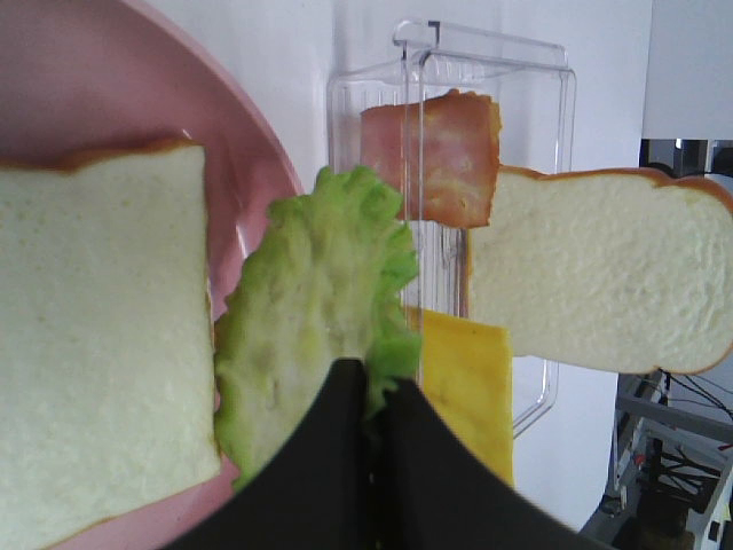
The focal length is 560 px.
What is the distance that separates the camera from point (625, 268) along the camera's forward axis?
27.5 cm

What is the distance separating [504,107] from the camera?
33.6cm

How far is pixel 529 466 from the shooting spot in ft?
1.48

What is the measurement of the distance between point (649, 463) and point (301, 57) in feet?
11.65

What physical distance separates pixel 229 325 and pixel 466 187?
8.8 cm

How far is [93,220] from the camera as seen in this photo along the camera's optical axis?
0.14m

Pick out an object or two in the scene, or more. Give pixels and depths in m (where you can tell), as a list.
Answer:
- bread [97, 343]: 0.146 m
- lettuce [307, 334]

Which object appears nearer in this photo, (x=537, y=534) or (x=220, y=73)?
(x=537, y=534)

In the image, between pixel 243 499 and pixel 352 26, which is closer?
pixel 243 499

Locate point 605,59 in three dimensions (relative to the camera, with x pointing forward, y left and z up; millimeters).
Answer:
(444, -187, 149)

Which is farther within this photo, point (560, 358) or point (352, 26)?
point (560, 358)

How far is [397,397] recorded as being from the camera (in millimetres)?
98

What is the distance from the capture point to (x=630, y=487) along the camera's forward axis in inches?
126.19

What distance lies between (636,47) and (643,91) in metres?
0.05

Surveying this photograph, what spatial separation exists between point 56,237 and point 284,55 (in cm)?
11.4

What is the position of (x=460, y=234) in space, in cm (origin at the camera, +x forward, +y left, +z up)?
(31.4, -5.4, 0.9)

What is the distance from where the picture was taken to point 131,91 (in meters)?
0.16

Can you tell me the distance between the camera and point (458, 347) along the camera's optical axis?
0.684ft
